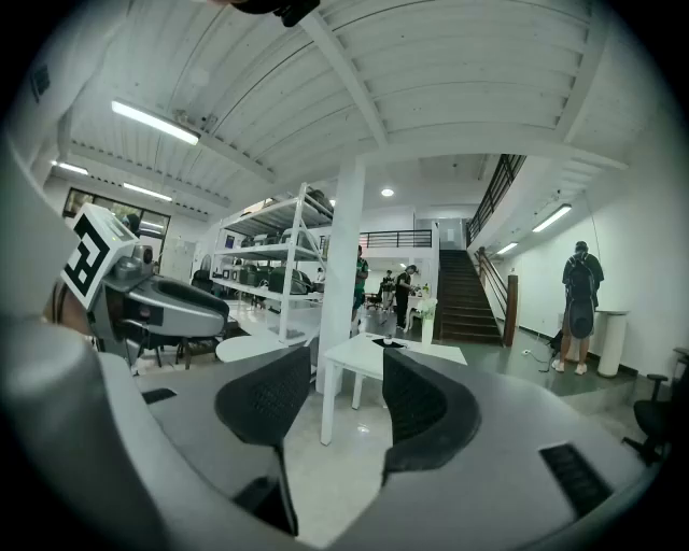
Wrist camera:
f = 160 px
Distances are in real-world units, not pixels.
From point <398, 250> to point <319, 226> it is 5.4m.
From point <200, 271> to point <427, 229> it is 7.3m.
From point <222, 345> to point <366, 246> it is 7.0m.
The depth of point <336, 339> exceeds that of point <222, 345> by 0.6m.
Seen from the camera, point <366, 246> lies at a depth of 7.5m.
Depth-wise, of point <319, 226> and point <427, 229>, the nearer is point <319, 226>.
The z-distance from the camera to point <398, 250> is 6.7m.
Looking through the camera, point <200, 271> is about 2.0m away.
